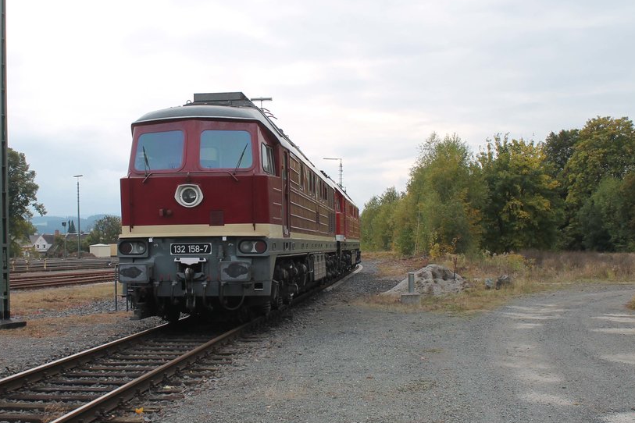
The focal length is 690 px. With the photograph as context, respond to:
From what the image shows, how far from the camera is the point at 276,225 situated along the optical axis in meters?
11.5

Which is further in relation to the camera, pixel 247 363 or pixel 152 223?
pixel 152 223

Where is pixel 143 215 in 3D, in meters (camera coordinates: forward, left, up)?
(10.83, 2.76, -0.06)

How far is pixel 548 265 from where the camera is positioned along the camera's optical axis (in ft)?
110

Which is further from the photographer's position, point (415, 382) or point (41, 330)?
point (41, 330)

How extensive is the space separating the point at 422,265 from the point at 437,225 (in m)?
4.81

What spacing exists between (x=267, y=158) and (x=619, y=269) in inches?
809

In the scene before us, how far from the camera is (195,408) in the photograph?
21.4 feet

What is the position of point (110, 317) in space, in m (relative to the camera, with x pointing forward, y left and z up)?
(14.28, 4.34, -2.22)

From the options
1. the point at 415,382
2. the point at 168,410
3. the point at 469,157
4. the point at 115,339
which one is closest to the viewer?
the point at 168,410

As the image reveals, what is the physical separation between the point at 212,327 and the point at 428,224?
3022cm

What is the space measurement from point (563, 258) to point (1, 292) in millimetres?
32686

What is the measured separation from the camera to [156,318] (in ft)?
46.1

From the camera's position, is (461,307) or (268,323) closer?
(268,323)

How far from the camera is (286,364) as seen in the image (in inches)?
345

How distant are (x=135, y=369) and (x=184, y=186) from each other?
3.36 meters

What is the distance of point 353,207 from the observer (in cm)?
3031

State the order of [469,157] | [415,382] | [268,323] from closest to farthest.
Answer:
[415,382], [268,323], [469,157]

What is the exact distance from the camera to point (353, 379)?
7850mm

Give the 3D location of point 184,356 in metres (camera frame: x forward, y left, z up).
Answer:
(8.63, 1.67, -1.82)

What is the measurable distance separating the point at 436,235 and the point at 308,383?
3382cm

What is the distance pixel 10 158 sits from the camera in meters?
69.2

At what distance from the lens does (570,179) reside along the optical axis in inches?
2822
